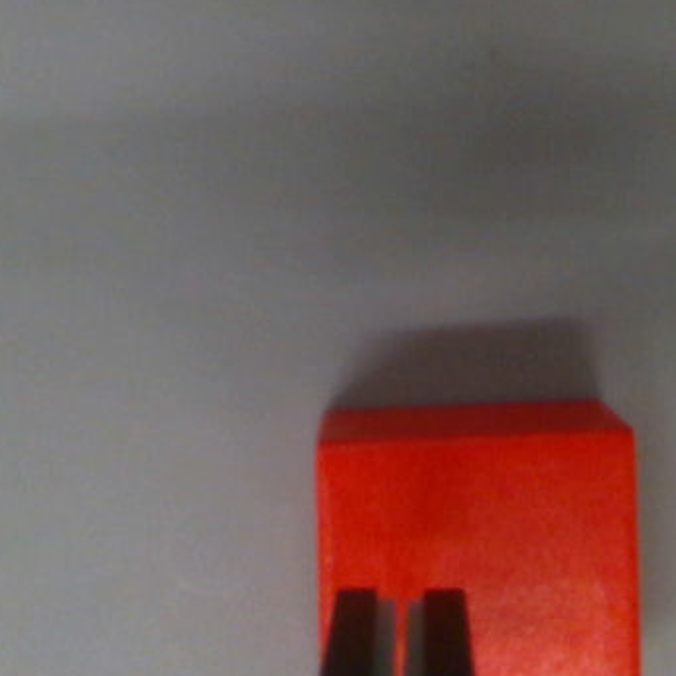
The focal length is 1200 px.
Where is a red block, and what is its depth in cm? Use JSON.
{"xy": [503, 503], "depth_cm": 16.9}
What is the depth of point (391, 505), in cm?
16.8
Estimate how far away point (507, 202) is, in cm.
18.7
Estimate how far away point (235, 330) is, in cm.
18.6
